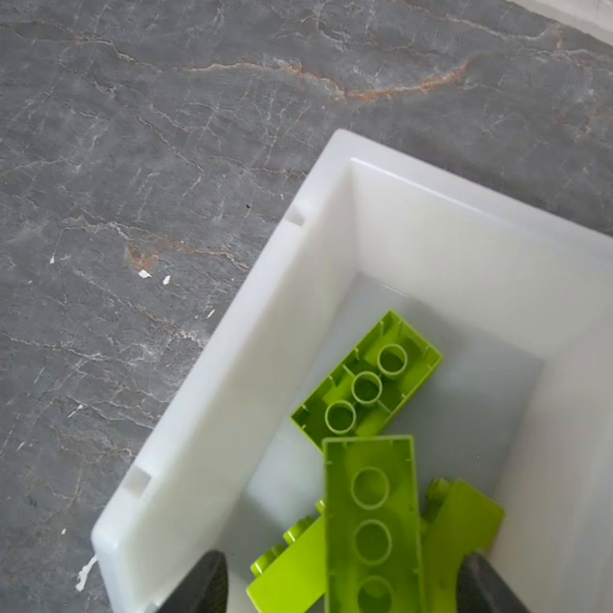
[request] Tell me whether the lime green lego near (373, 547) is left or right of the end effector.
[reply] Going by the photo, right.
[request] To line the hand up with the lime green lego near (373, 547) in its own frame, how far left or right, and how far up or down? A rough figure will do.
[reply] You'd move 1 cm to the right and 3 cm down.
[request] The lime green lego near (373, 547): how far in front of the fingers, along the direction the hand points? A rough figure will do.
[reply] Something like 3 cm.
